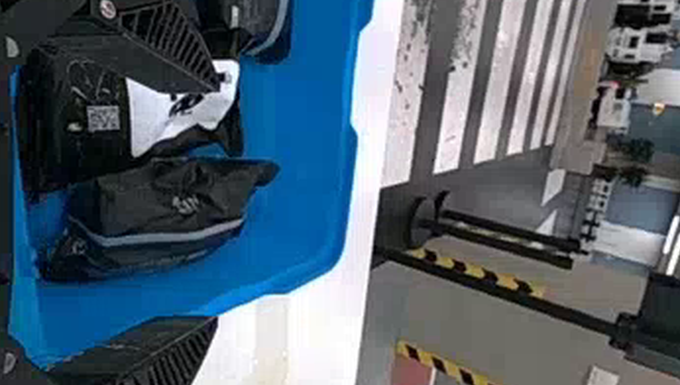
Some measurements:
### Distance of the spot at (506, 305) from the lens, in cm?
230 cm, roughly.

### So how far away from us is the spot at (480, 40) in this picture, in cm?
I'd say 276 cm.

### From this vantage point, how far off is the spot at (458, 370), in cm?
Close to 252 cm.

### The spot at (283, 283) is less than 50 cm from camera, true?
yes

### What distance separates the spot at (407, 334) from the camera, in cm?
271 cm.

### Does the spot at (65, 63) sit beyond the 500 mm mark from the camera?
no

